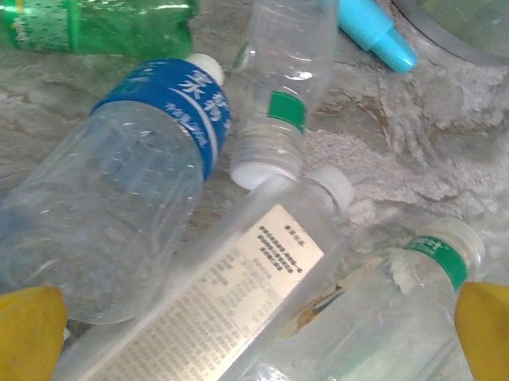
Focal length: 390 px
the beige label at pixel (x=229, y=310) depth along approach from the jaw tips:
2 in
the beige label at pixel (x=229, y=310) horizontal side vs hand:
left
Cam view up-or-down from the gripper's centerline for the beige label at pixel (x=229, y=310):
down
